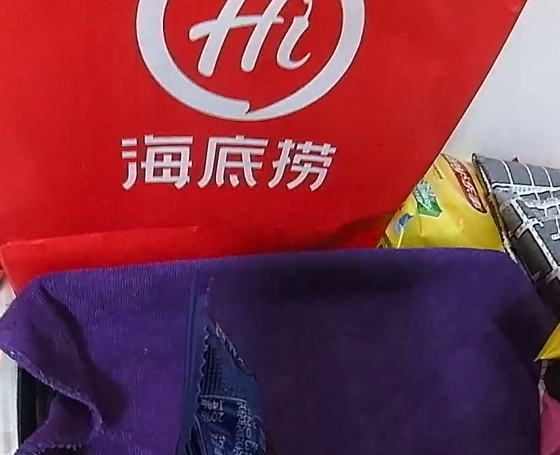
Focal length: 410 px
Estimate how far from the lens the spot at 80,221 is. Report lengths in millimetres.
The range from the camera to the spot at 80,221 is 172 mm.
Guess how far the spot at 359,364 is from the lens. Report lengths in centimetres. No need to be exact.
Relative to the camera, the spot at 359,364 sits at a depth of 22 cm.
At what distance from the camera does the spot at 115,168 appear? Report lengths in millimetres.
In camera coordinates, the spot at 115,168 has a depth of 161 mm.
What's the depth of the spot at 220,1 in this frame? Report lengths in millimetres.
Relative to the camera, the spot at 220,1 sits at a depth of 126 mm.
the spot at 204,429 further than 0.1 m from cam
No.
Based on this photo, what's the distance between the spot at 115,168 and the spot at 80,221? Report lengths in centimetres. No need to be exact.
In the real scene, the spot at 115,168 and the spot at 80,221 are separated by 3 cm, point to point.
